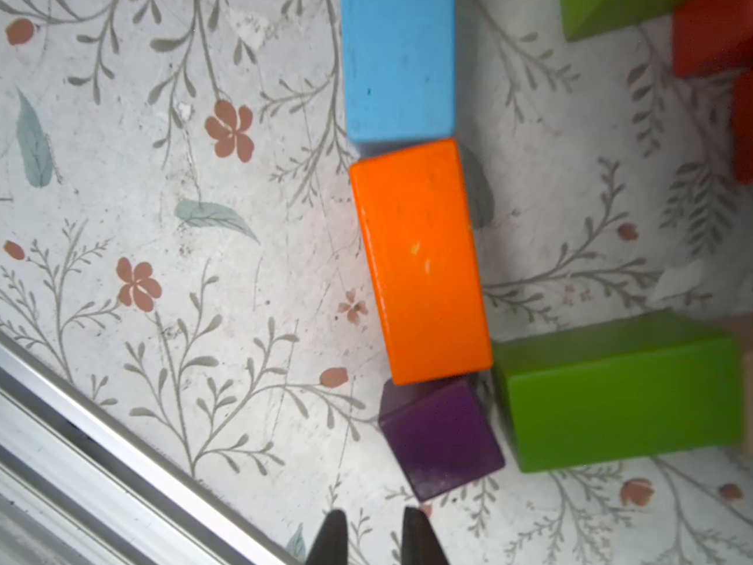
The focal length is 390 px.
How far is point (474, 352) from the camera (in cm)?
11.0
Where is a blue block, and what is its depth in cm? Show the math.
Pixel: (398, 3)
Edge pixels: (343, 61), (454, 61)
Span in the image = 454 − 343 = 111 px
True span ≈ 2.8 cm
Distance from the camera = focal length × true span / span in the image = 390 × 2.8 / 111 = 9.8 cm
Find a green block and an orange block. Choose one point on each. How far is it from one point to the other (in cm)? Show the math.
Green block: pixel (623, 388), depth ≈ 10.8 cm
Orange block: pixel (410, 188), depth ≈ 10.3 cm
Difference in the image plane ≈ 7.8 cm
Depth difference = 10.8 − 10.3 = 0.5 cm
Total distance = √(difference in the image plane² + depth difference²) = √(7.8² + 0.5²) = 7.8 cm
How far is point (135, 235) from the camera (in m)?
0.142
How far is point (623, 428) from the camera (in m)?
0.111
